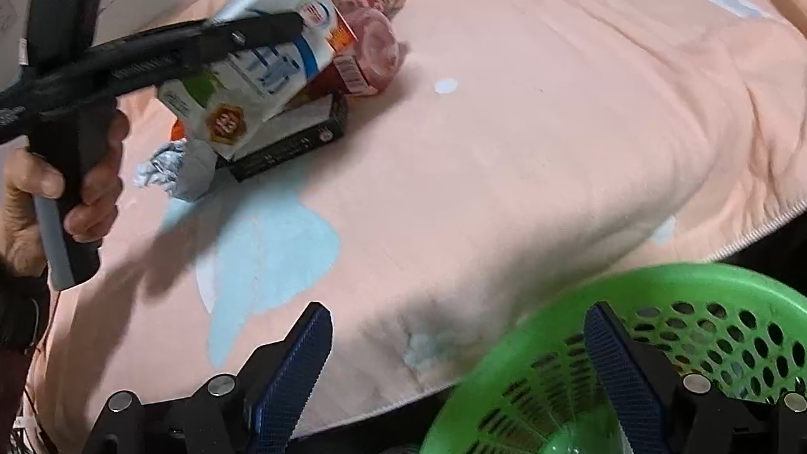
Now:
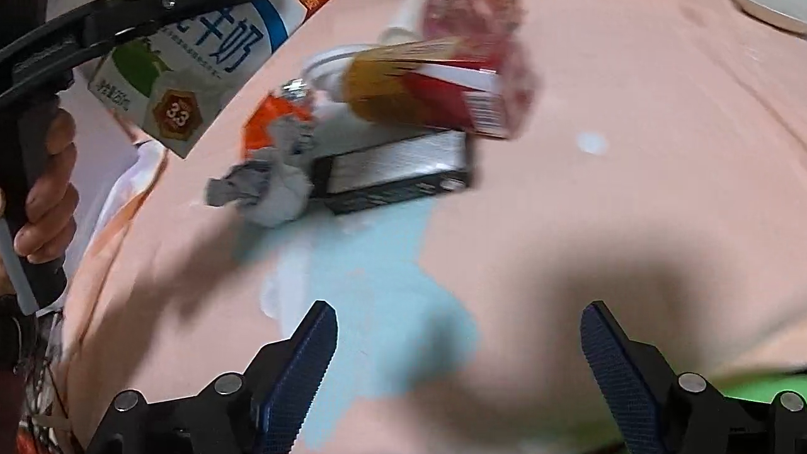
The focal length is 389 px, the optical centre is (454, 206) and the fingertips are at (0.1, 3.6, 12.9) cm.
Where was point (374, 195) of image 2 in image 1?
[266, 156]
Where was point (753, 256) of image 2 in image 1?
[601, 153]
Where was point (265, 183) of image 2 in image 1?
[182, 160]
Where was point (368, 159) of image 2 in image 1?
[262, 129]
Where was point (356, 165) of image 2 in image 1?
[253, 135]
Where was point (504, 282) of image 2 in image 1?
[377, 213]
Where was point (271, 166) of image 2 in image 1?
[186, 144]
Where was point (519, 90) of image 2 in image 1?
[386, 56]
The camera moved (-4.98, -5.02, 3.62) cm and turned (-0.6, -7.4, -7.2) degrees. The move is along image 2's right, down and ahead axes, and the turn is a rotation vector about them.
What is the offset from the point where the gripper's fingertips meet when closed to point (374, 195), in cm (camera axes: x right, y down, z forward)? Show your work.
Same point in image 1: (266, 156)
Lens distortion: too large to triangulate
Estimated depth ≈ 26.0 cm
Right of the camera ≈ -5.5 cm
Down from the camera ≈ -0.7 cm
Offset = (right, down, depth) − fingertips = (-5.5, -0.7, 26.0) − (0.1, 3.6, 12.9) = (-5.6, -4.3, 13.1) cm
Would the fingertips close on that exact spot? no
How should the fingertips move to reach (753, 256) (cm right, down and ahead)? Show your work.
Same point in image 1: (601, 153)
Lens distortion: too large to triangulate
Estimated depth ≈ 16.5 cm
Right of the camera ≈ 16.4 cm
Down from the camera ≈ 2.7 cm
Offset = (right, down, depth) − fingertips = (16.4, 2.7, 16.5) − (0.1, 3.6, 12.9) = (16.3, -0.9, 3.6) cm
Would the fingertips close on that exact spot? no
